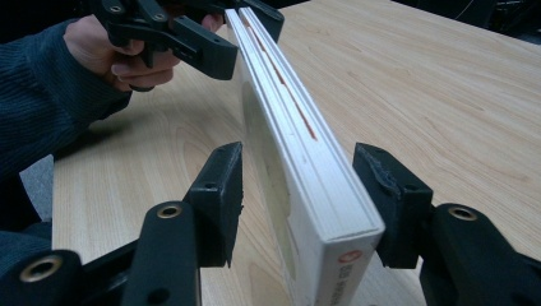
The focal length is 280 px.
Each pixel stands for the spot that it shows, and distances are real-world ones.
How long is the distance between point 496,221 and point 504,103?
0.163m

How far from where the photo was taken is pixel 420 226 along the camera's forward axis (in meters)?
0.070

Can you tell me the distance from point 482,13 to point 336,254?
63.97 inches

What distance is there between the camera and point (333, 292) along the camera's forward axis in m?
0.077

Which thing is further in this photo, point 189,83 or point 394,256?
point 189,83

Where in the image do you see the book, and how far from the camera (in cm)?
(319,191), 6.8 cm

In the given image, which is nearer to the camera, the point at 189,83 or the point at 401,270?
the point at 401,270

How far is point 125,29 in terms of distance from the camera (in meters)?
0.180

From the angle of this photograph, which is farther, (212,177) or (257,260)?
(257,260)

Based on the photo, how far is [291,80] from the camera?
10.8 centimetres

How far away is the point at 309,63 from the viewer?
38.7cm

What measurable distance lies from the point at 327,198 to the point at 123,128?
0.305 m

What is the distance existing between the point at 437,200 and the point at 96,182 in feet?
0.962

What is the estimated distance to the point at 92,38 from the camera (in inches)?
8.35

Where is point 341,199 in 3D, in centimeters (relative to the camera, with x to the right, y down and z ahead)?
(1.7, 1.1, 6.6)

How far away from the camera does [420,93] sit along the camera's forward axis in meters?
0.316

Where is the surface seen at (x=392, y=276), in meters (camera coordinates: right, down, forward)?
(0.079, 0.080, 0.178)

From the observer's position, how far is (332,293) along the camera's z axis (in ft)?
0.252
